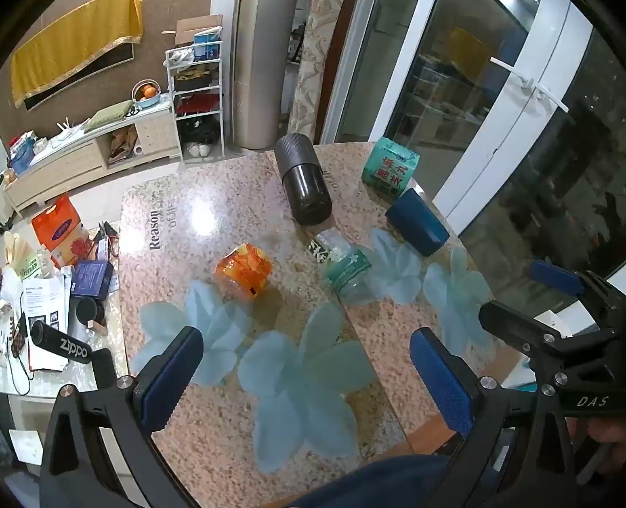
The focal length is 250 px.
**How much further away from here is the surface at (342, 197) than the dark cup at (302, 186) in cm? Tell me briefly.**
Approximately 9.4 centimetres.

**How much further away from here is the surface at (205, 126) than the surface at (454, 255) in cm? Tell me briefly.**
Approximately 100.2 centimetres.

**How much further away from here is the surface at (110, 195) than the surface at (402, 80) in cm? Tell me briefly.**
Approximately 41.2 centimetres.

